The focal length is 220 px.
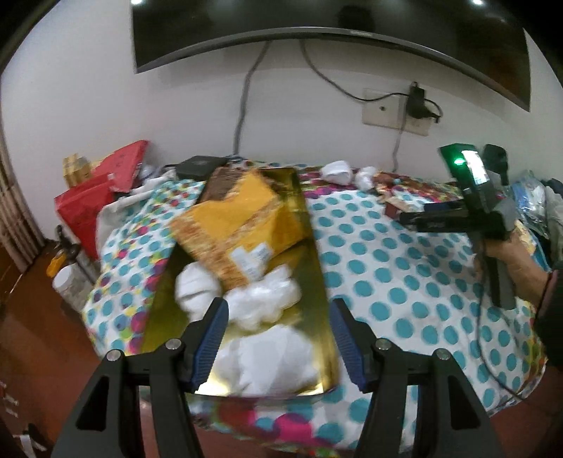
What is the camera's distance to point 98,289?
23.7cm

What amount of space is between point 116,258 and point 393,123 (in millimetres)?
617

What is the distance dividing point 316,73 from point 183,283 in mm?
469

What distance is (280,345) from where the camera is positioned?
138mm

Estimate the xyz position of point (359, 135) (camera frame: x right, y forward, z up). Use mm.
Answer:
(188, 433, 249)

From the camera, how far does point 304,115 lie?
429 mm

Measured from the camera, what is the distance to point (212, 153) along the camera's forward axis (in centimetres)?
53.1

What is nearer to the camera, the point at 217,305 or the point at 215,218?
the point at 217,305

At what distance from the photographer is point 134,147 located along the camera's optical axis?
483mm

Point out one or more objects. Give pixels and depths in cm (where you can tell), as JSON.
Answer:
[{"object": "gold-lined box", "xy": [313, 255]}, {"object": "yellow packet", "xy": [235, 229], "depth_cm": 21.6}]

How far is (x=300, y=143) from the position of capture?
478mm

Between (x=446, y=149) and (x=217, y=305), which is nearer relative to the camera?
(x=217, y=305)

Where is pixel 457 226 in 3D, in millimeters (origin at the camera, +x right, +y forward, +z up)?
(199, 179, 18)

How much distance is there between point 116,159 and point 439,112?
0.870m

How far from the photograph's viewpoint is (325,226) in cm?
32.1

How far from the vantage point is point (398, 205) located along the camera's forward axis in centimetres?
31.0

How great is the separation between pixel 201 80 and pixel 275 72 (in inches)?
7.21

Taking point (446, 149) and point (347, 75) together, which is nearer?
point (446, 149)
